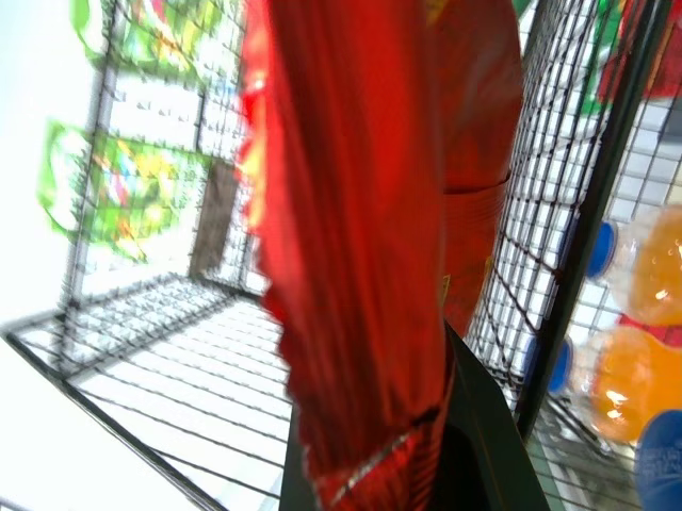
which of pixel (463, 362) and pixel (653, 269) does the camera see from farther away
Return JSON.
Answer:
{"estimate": "pixel (653, 269)"}
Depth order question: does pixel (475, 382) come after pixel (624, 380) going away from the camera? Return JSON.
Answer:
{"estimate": false}
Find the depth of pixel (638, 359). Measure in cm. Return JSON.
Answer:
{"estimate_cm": 24.4}
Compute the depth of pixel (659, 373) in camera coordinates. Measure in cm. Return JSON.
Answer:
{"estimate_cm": 23.8}
